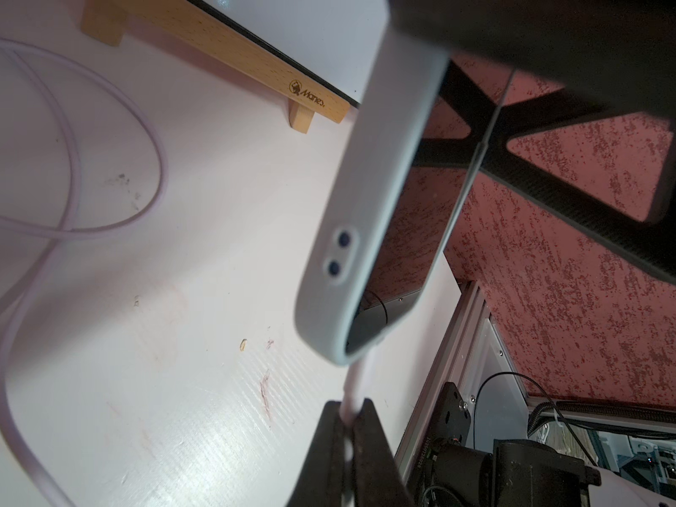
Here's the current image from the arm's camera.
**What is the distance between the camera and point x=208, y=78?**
around 24.1 cm

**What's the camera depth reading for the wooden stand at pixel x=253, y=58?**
around 20.7 cm

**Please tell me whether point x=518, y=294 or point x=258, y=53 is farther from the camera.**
point x=518, y=294

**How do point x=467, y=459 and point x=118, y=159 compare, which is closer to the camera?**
point x=118, y=159

